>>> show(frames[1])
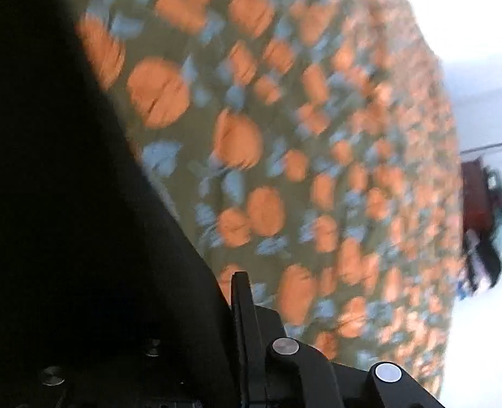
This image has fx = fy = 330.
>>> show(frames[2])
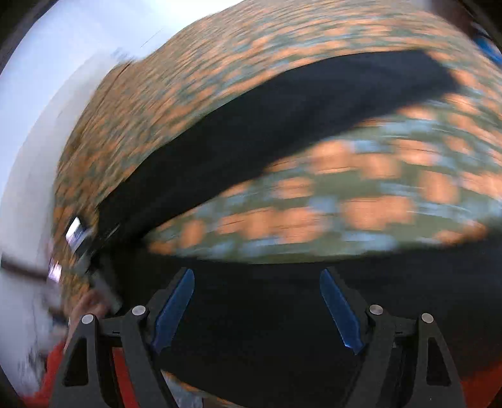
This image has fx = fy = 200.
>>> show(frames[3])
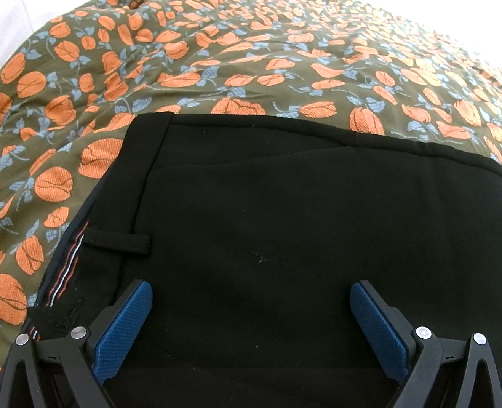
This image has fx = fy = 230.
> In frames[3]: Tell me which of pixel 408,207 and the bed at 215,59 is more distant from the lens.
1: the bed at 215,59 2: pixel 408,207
1
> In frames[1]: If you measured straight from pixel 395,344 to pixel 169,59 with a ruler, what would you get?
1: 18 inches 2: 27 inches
1
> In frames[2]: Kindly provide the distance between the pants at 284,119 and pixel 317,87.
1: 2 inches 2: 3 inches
2
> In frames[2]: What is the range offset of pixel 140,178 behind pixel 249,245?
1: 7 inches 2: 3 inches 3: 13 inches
1
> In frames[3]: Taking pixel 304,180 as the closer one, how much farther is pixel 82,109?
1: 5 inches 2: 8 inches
1
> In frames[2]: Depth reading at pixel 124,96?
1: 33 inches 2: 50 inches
1
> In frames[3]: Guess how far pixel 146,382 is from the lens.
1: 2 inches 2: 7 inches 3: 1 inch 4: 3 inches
4
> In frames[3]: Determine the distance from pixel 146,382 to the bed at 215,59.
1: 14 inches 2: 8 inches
1
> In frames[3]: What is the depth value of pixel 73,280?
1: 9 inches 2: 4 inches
2
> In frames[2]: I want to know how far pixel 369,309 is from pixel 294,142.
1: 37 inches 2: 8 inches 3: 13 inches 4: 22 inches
2
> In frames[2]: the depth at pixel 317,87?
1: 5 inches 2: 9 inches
2
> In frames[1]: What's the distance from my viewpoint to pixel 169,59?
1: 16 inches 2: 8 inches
2
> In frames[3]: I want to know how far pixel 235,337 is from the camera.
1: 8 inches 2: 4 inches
2
